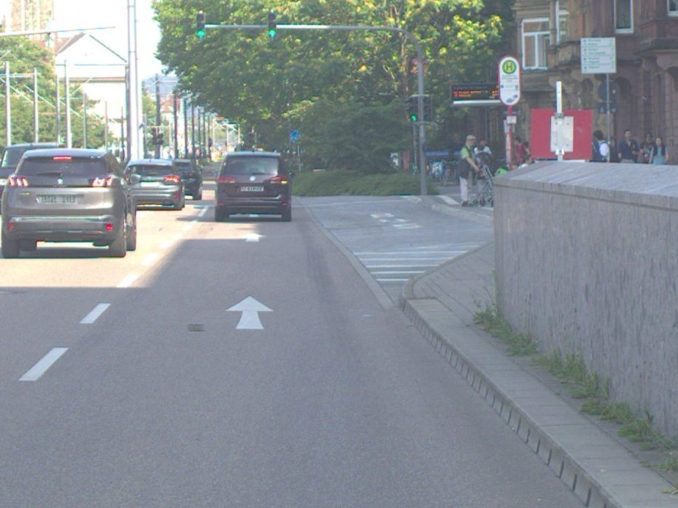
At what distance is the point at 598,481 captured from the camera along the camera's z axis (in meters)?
11.4

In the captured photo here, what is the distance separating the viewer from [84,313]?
79.7 feet

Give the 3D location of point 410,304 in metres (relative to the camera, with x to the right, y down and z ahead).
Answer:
(0.75, 0.52, 26.47)

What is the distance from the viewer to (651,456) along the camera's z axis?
12.0 meters

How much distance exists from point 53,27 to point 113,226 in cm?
4366

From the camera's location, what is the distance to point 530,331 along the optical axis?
64.9 ft

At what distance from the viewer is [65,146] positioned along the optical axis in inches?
1457

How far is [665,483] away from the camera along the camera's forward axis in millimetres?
10890

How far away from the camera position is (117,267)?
108ft

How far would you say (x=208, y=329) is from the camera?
22386 millimetres

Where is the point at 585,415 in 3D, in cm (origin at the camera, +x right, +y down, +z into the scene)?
(137, 89, 1402)

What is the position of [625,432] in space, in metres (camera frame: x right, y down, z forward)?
(1.49, 0.92, 13.11)

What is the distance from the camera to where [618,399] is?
47.6 feet
